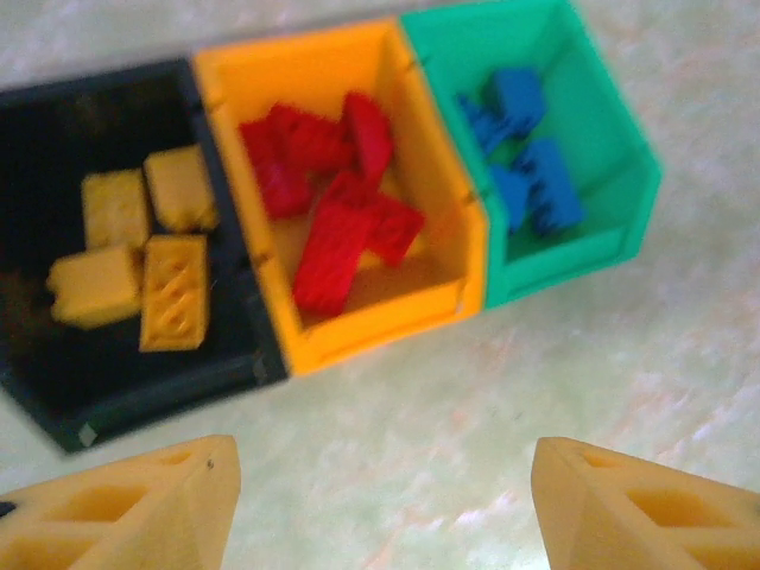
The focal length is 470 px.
- As seen in the frame, on which horizontal side of the orange bin at <356, 339> are the fingertips? Return JSON.
- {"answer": "right"}
- Would a person carrying the green bin at <570, 255> over to the orange bin at <356, 339> have to move it toward the right or the left side of the photo? Return JSON.
- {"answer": "left"}
- Tell me: left or right, which way does the black bin at <119, 380> have to move in this photo to be in line with the gripper? Return JSON.
- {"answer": "right"}
- Say whether the green bin at <570, 255> appears up or down from the black bin at <119, 380> in the image. Return JSON.
- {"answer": "up"}
